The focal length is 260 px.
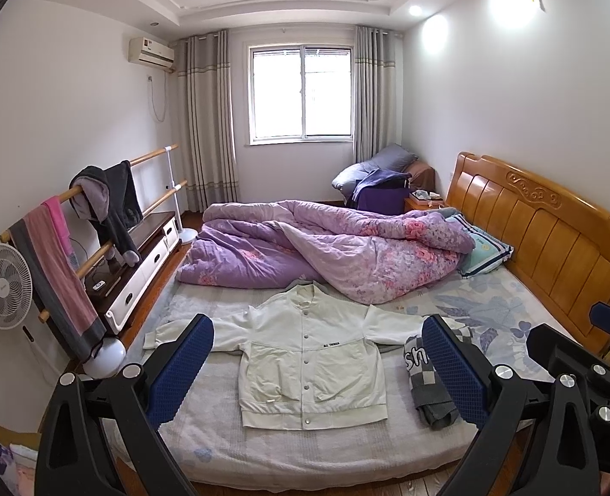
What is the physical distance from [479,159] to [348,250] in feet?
4.172

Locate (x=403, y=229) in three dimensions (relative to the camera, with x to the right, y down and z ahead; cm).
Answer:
(51.4, -9.4, 132.1)

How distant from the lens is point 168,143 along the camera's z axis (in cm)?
284.8

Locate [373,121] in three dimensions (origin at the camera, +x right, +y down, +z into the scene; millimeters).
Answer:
(856, -1591, 3011)

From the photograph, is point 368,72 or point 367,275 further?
point 368,72

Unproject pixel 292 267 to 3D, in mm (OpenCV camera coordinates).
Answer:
(-60, 96, 1300)

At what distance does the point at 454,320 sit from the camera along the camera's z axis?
3.355ft

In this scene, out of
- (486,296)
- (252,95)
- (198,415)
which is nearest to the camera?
(198,415)

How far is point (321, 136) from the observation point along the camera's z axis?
3195mm

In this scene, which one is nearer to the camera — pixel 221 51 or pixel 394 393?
pixel 394 393

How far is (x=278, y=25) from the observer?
7.927ft

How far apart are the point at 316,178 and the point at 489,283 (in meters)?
2.557

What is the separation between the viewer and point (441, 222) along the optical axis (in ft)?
4.124

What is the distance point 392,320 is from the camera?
3.508 ft

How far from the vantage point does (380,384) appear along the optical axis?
2.620ft

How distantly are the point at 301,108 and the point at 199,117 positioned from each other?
1310mm

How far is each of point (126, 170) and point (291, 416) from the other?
1.943m

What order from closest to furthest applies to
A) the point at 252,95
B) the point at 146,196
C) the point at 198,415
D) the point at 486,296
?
the point at 198,415, the point at 486,296, the point at 146,196, the point at 252,95

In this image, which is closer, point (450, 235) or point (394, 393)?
point (394, 393)

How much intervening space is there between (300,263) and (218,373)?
0.681 meters

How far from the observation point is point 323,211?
1.668 meters

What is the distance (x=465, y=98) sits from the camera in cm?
166.0

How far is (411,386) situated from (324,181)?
293.0 centimetres
